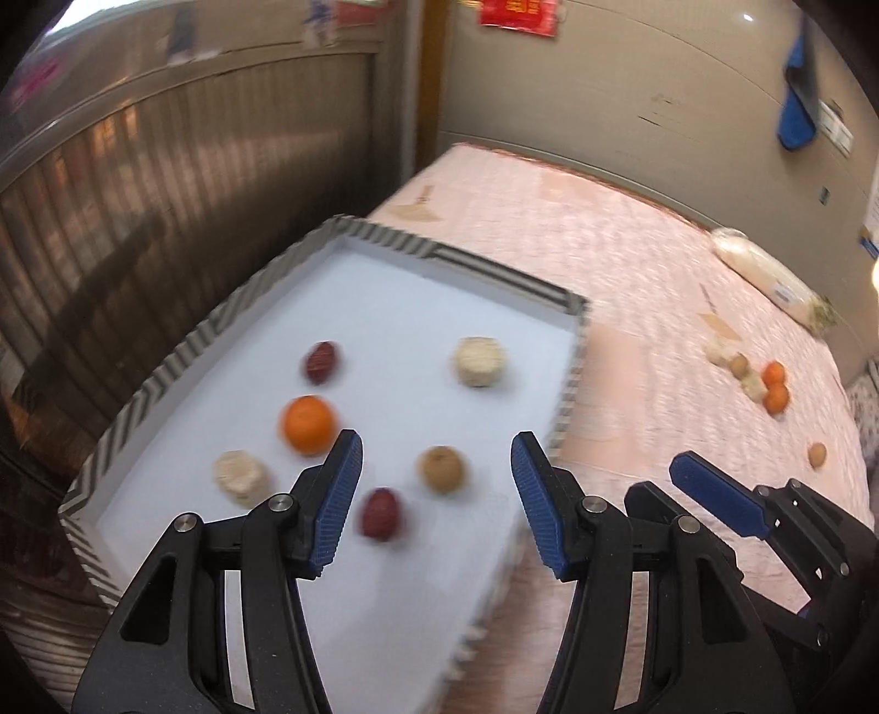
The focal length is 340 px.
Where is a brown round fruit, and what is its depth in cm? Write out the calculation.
Position in the image: (441, 468)
Edges: (430, 447), (455, 491)
Apparent span = √((455 - 430)² + (491 - 447)²) = 51 px
Actual span ≈ 2.5 cm
Distance from the camera = focal length × actual span / apparent span = 340 × 2.5 / 51 = 16.7 cm
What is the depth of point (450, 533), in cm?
15.7
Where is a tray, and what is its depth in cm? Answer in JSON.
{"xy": [394, 321], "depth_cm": 24.6}
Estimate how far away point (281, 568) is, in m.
0.054
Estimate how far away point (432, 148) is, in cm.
69.2
